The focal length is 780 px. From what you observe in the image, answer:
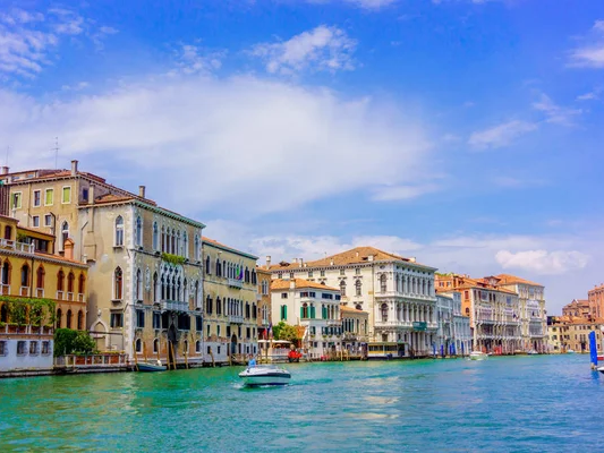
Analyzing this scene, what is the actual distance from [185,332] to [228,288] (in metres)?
8.21

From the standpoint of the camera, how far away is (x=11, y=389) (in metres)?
28.1

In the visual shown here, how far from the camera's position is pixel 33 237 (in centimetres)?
4458

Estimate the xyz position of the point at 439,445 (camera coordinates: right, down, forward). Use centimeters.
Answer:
(297, 475, 1692)

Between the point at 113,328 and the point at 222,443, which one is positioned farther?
the point at 113,328

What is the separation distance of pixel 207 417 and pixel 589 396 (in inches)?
577

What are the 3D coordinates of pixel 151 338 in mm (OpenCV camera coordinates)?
(-9248, 6850, 47777)

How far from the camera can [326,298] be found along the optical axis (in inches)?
3013

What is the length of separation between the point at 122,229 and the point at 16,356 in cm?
1378

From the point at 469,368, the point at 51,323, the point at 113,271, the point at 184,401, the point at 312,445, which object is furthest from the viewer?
the point at 469,368

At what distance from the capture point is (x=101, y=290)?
153ft

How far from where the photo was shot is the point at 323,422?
20710 millimetres

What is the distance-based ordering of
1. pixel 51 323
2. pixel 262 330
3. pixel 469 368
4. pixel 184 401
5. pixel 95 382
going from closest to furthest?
pixel 184 401 → pixel 95 382 → pixel 51 323 → pixel 469 368 → pixel 262 330

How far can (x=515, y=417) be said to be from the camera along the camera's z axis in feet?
72.9

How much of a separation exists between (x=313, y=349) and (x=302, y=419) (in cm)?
5289

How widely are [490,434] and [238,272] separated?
43899 mm

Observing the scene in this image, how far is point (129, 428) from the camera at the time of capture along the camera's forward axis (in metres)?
18.9

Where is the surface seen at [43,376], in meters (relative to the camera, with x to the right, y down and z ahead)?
(-11.87, 6.90, 35.72)

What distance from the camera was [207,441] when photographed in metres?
17.5

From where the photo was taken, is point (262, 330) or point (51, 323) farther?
point (262, 330)

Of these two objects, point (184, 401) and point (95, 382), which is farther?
point (95, 382)

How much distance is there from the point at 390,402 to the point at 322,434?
26.7ft

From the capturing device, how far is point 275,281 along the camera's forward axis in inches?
3085
